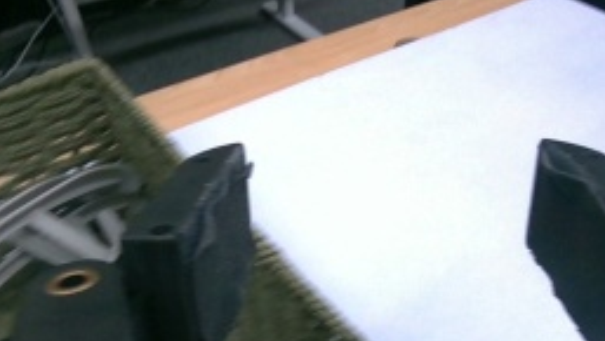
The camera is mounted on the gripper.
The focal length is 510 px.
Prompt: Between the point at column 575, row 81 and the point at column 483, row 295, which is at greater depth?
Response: The point at column 575, row 81.

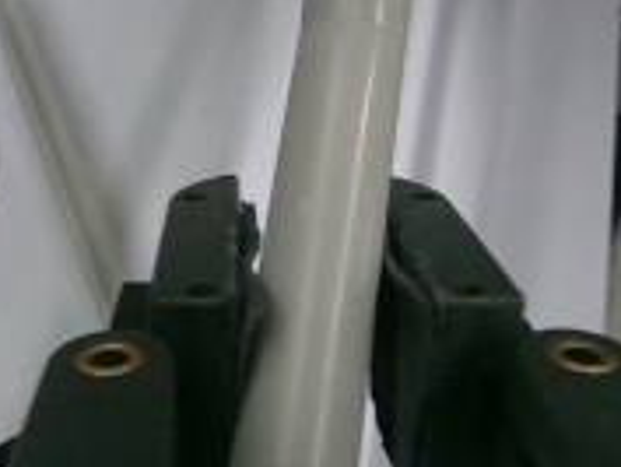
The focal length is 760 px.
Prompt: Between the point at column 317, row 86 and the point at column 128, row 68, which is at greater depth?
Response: The point at column 128, row 68.

